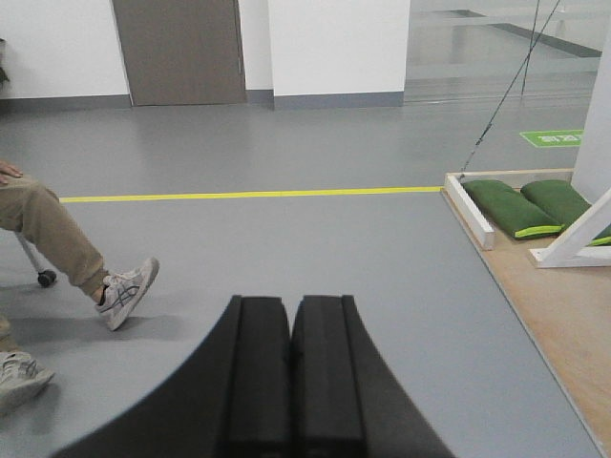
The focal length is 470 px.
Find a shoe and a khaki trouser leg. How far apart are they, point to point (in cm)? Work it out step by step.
Shoe: at (126, 288), depth ≈ 140.3 cm
Khaki trouser leg: at (32, 212), depth ≈ 131.6 cm
Gap across the image ≈ 31.9 cm
Depth gap = 140.3 - 131.6 = 8.7 cm
Total distance = √(gap across the image² + depth gap²) = √(31.9² + 8.7²) = 33.1 cm
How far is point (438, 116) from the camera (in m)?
3.147
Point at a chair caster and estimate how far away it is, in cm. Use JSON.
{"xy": [48, 277], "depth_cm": 167.8}
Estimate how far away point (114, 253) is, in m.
1.872
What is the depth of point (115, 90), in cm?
374.5
